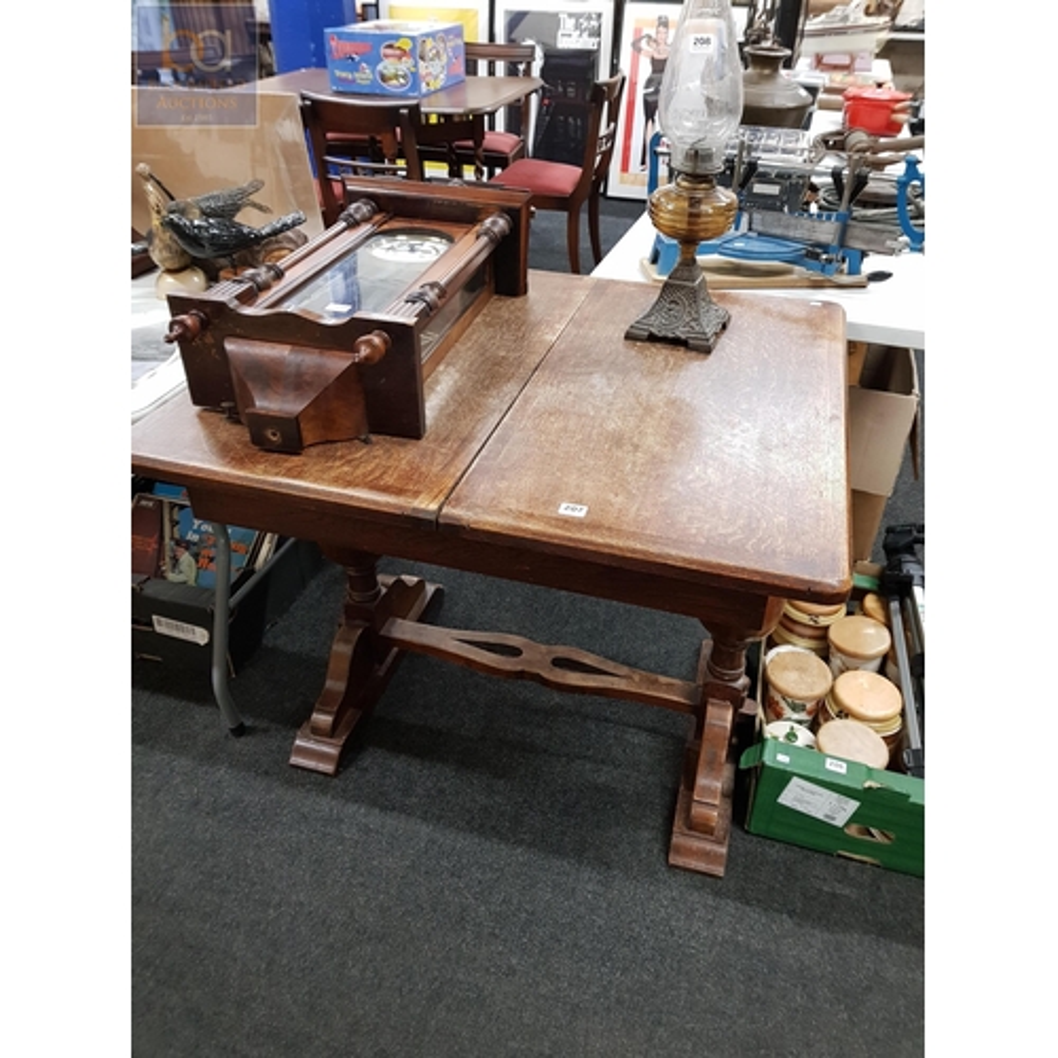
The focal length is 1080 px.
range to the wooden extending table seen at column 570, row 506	148 centimeters
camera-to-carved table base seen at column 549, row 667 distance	204 centimeters
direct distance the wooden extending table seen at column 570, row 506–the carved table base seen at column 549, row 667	63 centimeters
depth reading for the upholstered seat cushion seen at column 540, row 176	385 centimeters
